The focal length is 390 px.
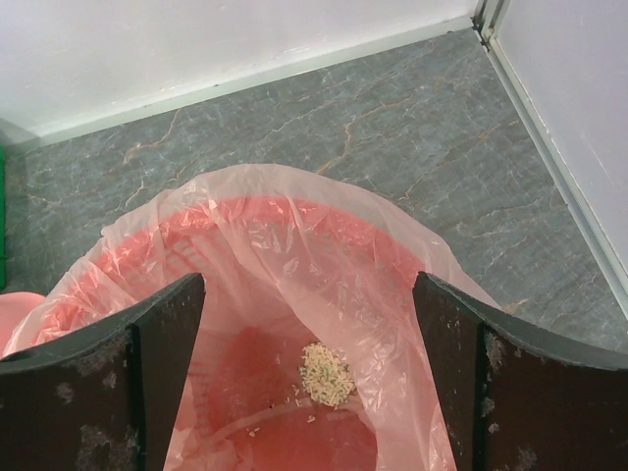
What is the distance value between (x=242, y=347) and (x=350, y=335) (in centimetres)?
17.6

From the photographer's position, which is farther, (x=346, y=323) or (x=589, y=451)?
(x=346, y=323)

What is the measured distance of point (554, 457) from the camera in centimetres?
6.9

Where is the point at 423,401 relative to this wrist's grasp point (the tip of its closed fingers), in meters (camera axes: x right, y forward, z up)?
(0.061, 0.051, -0.069)

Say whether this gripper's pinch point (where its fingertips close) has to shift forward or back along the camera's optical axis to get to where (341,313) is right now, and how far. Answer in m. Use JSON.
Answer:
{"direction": "forward", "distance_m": 0.093}

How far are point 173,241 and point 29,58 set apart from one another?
0.405 metres

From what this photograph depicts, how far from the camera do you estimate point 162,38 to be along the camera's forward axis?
0.471 metres

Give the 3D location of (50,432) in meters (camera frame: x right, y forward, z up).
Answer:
(-0.044, 0.064, -0.033)

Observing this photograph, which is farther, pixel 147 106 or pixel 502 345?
pixel 147 106

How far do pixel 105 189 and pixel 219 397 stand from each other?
31.0cm

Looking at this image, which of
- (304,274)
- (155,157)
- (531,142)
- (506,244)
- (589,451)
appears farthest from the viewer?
(155,157)

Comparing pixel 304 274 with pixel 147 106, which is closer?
pixel 304 274

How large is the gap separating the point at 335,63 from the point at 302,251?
397 millimetres

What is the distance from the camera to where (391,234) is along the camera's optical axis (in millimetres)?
201

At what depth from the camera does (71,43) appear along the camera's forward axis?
1.476ft

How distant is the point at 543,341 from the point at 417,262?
0.375ft

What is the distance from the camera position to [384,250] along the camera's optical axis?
20.1 centimetres

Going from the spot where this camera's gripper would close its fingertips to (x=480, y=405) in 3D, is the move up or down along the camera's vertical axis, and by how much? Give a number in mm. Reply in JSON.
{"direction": "down", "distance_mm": 23}

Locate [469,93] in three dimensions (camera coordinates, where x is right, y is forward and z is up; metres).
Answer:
(0.201, 0.486, 0.182)

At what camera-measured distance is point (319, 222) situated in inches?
8.29

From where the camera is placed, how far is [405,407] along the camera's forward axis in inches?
8.51

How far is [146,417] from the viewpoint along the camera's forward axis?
99 mm

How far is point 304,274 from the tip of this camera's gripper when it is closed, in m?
0.081

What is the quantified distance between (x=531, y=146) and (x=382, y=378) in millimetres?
361

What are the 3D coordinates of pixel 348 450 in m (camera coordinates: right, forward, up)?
(0.032, 0.336, -0.189)

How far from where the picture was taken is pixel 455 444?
110 mm

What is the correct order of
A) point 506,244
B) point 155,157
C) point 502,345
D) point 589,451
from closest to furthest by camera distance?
1. point 589,451
2. point 502,345
3. point 506,244
4. point 155,157
